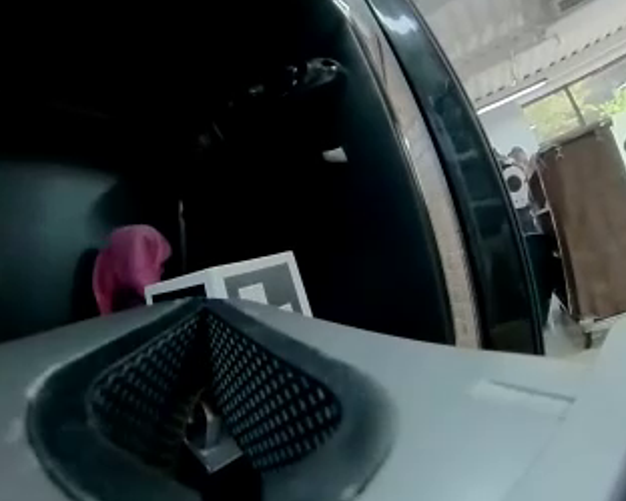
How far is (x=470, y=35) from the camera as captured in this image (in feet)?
10.44

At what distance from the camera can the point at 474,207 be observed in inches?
9.88

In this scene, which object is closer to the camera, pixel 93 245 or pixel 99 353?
pixel 99 353

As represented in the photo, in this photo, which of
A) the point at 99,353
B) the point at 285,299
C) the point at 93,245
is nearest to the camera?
the point at 99,353

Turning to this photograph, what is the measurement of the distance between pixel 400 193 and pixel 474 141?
0.248ft

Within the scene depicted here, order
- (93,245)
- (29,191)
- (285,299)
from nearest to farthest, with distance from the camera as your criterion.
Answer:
1. (285,299)
2. (29,191)
3. (93,245)

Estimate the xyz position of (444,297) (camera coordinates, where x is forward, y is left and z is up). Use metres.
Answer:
(0.260, -0.105, -0.040)

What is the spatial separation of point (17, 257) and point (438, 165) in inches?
16.69

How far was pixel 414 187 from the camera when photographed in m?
0.26

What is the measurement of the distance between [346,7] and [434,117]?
6.33 inches

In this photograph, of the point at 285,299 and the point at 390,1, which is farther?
the point at 390,1

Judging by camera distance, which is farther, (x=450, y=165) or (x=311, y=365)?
(x=450, y=165)

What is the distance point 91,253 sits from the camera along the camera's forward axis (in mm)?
302

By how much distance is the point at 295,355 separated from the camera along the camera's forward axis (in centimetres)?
7.9

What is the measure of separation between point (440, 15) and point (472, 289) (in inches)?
145.86

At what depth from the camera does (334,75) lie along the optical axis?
0.27m

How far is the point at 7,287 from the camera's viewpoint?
0.714ft

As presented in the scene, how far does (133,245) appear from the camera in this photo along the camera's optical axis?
0.882 ft

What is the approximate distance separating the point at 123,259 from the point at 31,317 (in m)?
0.13

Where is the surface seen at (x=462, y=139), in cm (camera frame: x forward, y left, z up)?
(25.0, -13.0, 8.4)

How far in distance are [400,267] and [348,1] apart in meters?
0.29

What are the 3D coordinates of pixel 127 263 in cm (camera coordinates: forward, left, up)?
(26.8, 17.8, -2.2)

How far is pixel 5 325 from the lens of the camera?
215mm
